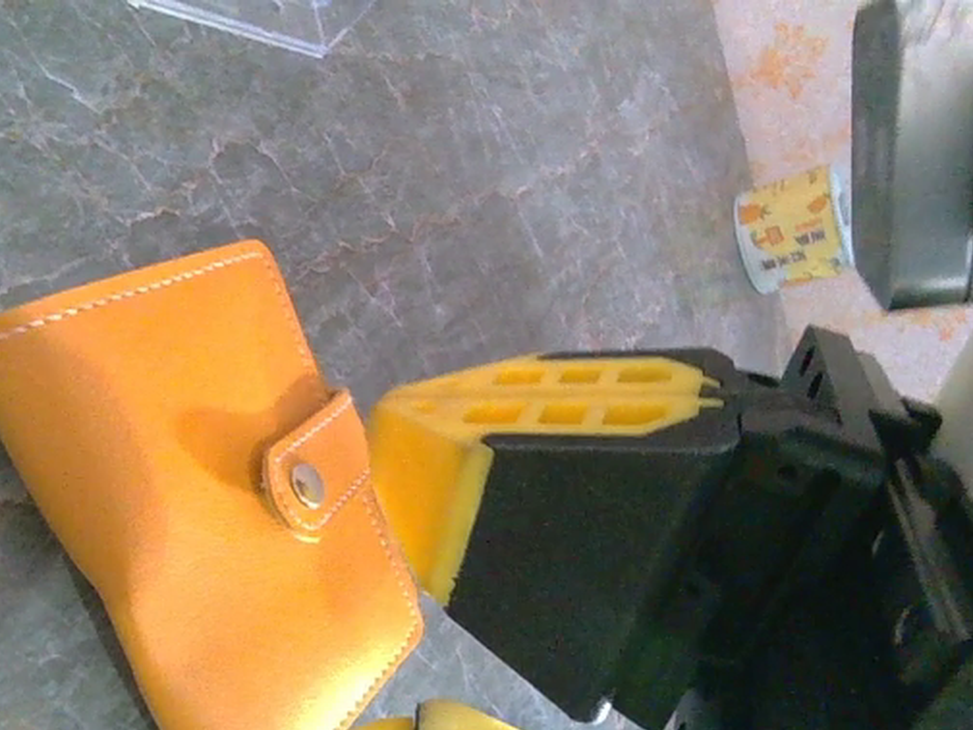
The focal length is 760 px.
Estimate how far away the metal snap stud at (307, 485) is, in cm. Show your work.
Real size ≈ 1.0 cm
Edge pixels: (297, 464), (318, 507)
Size in the image = √((318 − 297)² + (507 − 464)²) = 48 px
Distance = focal length × real size ÷ size in the image = 760 × 1.0 ÷ 48 = 15.8 cm
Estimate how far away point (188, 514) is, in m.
0.142
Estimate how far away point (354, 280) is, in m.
0.219
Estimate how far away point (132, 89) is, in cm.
17.2
